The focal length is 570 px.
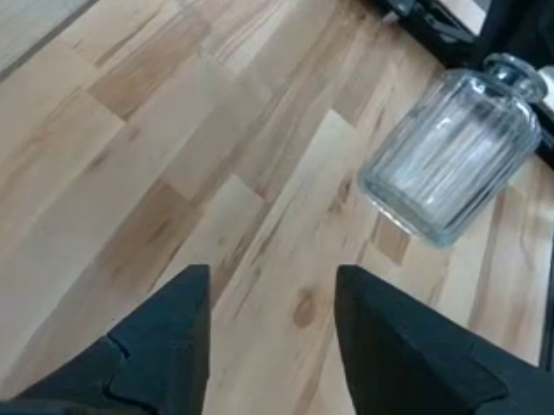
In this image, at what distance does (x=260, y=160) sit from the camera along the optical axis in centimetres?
48.3

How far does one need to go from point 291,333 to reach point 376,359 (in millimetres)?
354

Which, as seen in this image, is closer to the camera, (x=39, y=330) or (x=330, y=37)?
(x=39, y=330)

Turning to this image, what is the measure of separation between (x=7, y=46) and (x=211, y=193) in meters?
0.229

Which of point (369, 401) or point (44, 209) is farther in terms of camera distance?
point (44, 209)

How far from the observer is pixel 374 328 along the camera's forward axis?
87 millimetres

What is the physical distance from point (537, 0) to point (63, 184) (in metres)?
0.300

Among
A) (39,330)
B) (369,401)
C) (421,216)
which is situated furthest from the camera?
(39,330)

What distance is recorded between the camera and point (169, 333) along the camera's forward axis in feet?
0.246

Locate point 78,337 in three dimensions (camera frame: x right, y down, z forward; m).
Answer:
(-0.123, 0.080, 0.342)

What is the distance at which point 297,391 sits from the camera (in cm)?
41.7

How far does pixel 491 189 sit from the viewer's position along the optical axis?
29.0cm

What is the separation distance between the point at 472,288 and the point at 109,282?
36.7 cm

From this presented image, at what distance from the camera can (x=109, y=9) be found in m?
0.453

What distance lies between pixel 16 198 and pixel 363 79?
389 millimetres

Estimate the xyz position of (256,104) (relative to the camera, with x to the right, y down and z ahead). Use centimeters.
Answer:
(-1.9, -9.3, 50.8)

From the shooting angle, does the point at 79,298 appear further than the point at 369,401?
Yes

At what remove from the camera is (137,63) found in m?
0.448

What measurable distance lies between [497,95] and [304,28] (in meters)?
0.342

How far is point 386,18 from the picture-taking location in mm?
678

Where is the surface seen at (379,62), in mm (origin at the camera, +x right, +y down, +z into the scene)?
(113, -163, 640)

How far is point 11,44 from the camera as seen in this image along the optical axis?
0.229 metres

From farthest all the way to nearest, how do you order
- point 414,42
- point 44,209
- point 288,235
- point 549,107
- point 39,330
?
1. point 549,107
2. point 414,42
3. point 288,235
4. point 44,209
5. point 39,330
